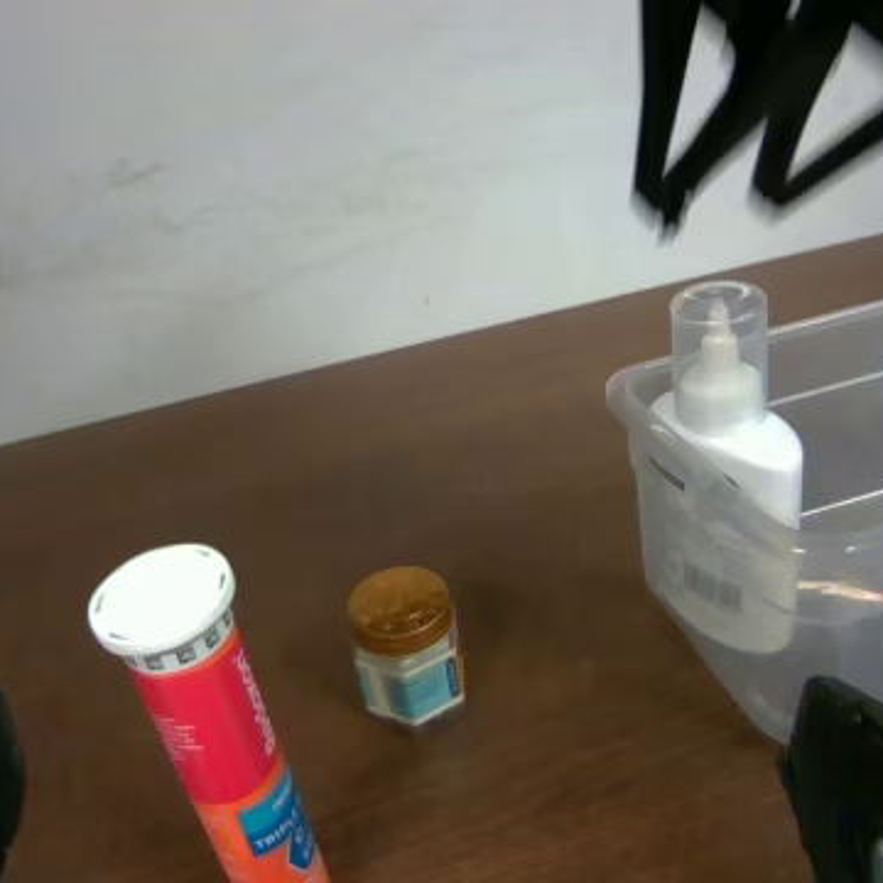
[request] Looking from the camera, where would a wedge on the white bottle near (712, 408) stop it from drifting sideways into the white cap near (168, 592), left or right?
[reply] left
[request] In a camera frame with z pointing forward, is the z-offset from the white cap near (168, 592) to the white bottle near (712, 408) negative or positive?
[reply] positive
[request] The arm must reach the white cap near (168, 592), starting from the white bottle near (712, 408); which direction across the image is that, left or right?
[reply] left
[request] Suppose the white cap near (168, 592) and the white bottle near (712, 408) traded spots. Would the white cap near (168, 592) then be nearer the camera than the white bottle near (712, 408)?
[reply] no
